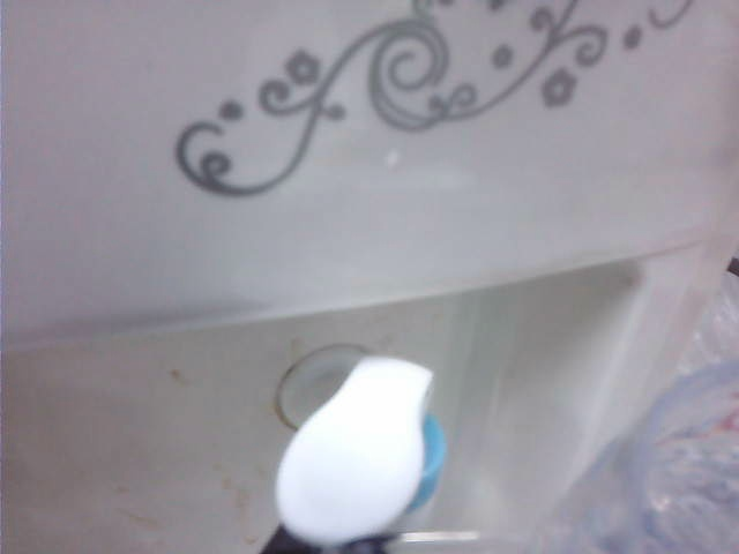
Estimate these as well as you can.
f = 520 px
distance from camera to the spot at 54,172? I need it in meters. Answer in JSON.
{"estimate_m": 0.068}
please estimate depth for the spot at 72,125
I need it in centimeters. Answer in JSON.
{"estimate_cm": 6.6}
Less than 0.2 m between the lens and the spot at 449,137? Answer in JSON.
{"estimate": true}
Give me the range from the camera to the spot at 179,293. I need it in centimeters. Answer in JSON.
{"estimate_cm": 8.0}
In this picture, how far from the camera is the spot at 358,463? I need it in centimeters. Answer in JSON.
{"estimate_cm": 7.8}
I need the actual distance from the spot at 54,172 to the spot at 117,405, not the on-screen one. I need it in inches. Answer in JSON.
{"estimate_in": 3.2}
